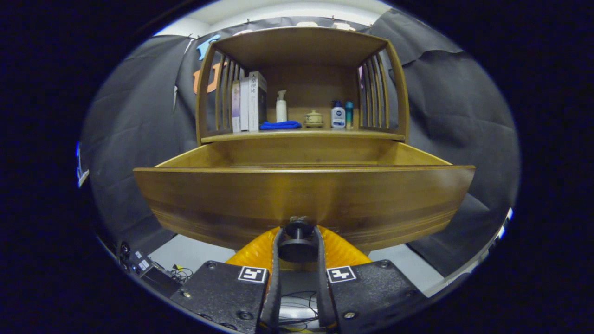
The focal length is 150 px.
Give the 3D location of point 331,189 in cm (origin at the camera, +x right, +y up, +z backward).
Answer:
(2.8, -2.1, -13.4)

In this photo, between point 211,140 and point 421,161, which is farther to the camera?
point 211,140

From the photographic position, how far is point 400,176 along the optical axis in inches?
5.20

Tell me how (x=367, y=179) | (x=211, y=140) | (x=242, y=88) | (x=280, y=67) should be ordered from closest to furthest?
(x=367, y=179) → (x=211, y=140) → (x=242, y=88) → (x=280, y=67)

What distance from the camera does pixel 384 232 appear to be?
0.153 m

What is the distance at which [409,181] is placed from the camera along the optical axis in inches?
5.25

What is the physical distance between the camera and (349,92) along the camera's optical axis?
58.0 centimetres

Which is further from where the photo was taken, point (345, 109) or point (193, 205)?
point (345, 109)

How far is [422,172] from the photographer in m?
0.130

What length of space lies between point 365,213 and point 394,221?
2.09 inches

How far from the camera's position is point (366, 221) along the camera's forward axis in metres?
0.147

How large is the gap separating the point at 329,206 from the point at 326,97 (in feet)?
2.037

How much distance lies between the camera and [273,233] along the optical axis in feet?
0.415

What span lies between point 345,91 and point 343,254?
2.335ft

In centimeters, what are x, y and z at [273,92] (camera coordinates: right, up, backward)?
(-12.8, 40.1, -58.9)

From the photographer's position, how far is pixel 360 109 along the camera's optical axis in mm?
586

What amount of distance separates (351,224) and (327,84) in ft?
2.204

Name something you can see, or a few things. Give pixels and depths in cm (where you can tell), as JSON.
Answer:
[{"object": "grey floor", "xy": [194, 253]}, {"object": "countertop", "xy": [300, 133], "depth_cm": 32.0}, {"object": "white spray bottle", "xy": [281, 107], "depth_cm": 57.5}, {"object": "small lidded pot", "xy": [313, 118], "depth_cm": 56.1}, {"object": "cabinet", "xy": [301, 46]}, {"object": "white pump bottle", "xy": [337, 116], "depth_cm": 59.1}]
